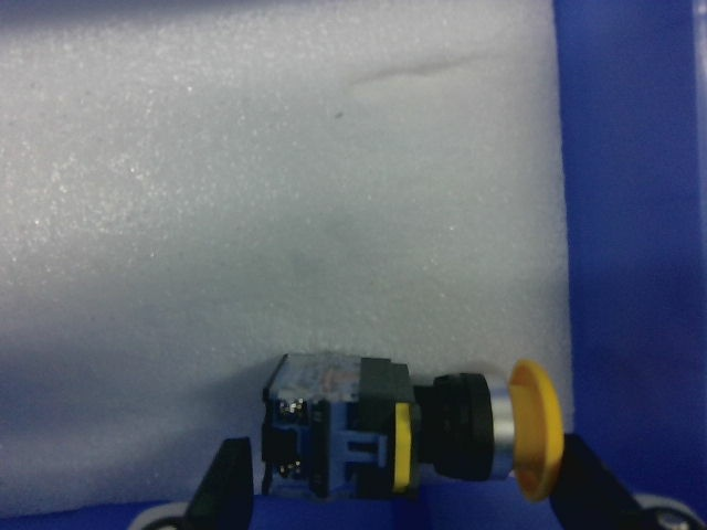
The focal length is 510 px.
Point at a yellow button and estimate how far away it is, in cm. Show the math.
Location: (402, 434)
Edge pixels: (402, 492), (404, 403)
Apparent span = sqrt((404 - 402)**2 + (492 - 403)**2) = 89 px
Real span ~ 2.2 cm
Depth = focal length * real span / apparent span = 510 * 2.2 / 89 = 12.6 cm
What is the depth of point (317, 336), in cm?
16.5
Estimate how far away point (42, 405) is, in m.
0.167
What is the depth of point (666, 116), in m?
0.129
